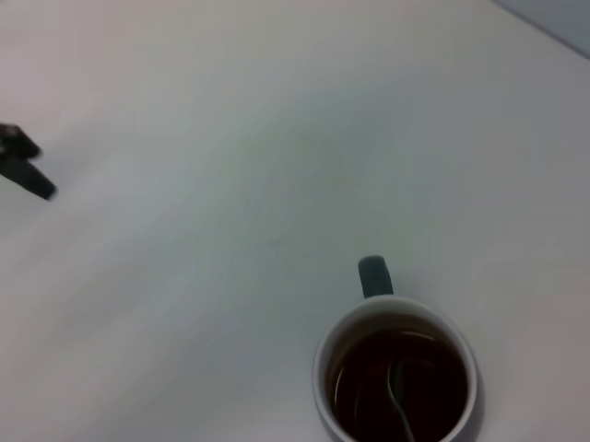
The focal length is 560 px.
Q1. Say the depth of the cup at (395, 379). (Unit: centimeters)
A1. Roughly 33.3 cm.

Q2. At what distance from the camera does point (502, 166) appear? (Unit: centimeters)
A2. Its depth is about 41.1 cm.

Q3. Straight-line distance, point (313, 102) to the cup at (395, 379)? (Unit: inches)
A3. I get 9.8 in.

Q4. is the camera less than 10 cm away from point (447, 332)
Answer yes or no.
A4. no

